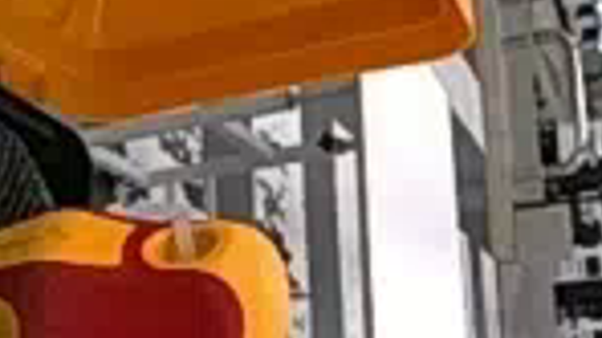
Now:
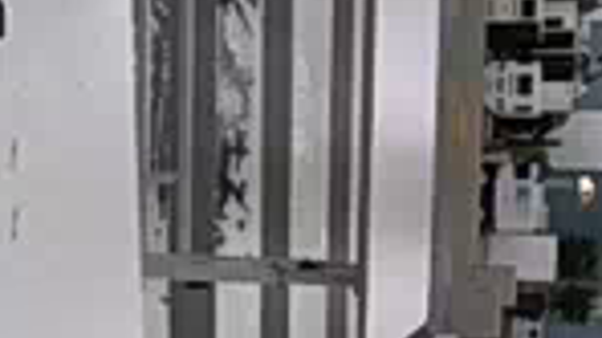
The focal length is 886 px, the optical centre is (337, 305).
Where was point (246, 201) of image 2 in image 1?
out of view
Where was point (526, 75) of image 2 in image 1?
[600, 330]
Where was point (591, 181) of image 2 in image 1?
out of view
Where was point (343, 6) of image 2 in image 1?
hidden
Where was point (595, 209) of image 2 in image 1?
out of view
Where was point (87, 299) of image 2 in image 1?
out of view
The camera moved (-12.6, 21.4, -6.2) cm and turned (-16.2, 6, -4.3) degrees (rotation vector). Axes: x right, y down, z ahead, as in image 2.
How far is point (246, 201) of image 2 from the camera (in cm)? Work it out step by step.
In image 1: out of view, so can't triangulate
Estimated depth ≈ 291.9 cm
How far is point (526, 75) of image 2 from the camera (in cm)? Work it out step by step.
In image 1: (600, 330)
Lens distortion: small
Without the rotation = (600, 330) rotated by (16.2, -6, 4.3) degrees = (514, 94)
Disparity in y = 94 - 75 = 19 px
Pixels from centre = 94 - 305 = -211 px
Depth = (focal length * move down - pixels from centre * move ahead) / disparity = (886 * 21.4 - (-211) * (-6.2)) / 19 = (18960.4 - 1308.2) / 19 = 17652.2 / 19 = 929.1 cm
